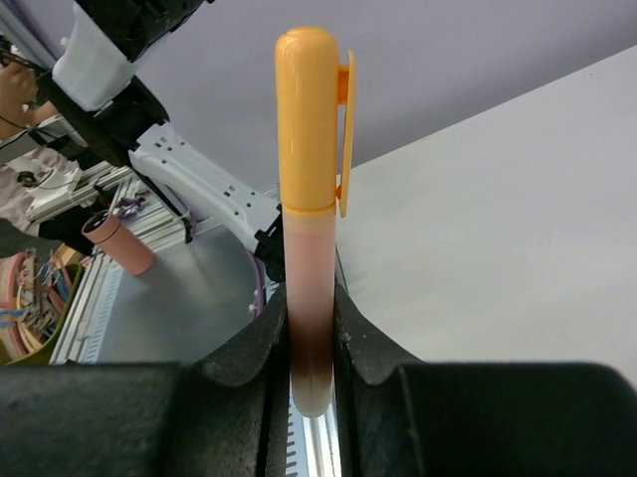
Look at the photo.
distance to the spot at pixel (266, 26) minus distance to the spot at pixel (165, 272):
-16.2 cm
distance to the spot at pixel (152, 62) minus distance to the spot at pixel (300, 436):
18.0 cm
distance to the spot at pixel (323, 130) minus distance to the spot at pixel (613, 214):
-39.1 cm
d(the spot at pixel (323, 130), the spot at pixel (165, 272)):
76.2 cm
